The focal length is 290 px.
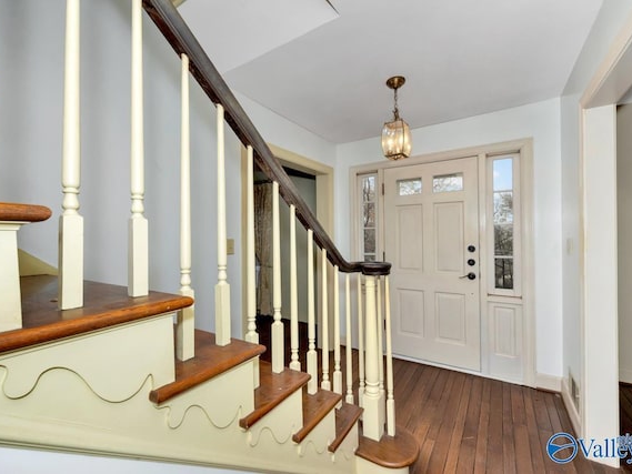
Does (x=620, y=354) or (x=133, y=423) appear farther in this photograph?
(x=620, y=354)

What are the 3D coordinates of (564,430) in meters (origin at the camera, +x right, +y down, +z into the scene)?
(1.61, 1.25, 1.96)

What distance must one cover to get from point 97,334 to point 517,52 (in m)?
2.44

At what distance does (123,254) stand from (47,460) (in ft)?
2.76

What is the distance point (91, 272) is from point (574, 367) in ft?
9.32

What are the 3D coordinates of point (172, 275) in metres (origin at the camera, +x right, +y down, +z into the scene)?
(-0.67, 0.18, 1.35)

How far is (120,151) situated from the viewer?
3.85ft

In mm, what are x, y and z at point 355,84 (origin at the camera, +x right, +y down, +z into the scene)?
(288, -1109, 2150)

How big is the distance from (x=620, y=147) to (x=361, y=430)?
2977mm

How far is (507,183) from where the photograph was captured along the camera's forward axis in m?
2.63

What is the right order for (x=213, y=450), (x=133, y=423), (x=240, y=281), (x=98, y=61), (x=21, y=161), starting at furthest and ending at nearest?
(x=240, y=281), (x=98, y=61), (x=21, y=161), (x=213, y=450), (x=133, y=423)

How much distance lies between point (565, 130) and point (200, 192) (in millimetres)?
2598

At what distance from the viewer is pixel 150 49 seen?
1283 mm

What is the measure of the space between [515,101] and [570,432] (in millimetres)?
2408

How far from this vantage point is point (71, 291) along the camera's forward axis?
508 mm

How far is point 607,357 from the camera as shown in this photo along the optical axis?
1.65 m

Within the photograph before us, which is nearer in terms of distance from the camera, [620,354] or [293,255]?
[293,255]

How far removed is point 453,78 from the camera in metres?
2.09

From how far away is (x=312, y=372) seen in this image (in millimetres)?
1282

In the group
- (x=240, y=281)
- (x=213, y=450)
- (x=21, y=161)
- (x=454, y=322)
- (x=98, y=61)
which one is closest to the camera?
(x=213, y=450)

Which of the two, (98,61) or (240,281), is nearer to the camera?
(98,61)

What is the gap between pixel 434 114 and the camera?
266 cm

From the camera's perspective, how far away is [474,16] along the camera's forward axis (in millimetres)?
1518
